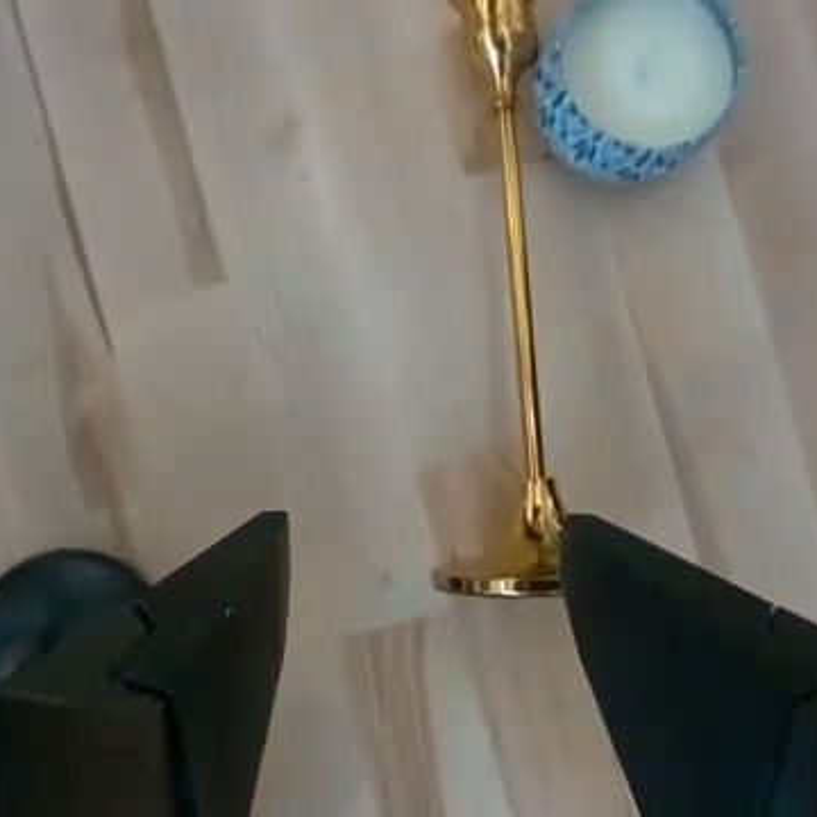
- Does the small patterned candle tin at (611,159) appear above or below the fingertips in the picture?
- above
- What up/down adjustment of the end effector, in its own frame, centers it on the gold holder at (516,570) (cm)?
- 7.6cm down
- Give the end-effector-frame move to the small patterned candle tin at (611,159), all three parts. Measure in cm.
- 6.7cm to the right, 5.2cm up, 14.6cm forward
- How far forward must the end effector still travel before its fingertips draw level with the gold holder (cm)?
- 11.5cm
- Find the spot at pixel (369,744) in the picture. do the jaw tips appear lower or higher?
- higher
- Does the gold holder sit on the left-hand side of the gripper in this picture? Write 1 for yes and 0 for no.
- 0
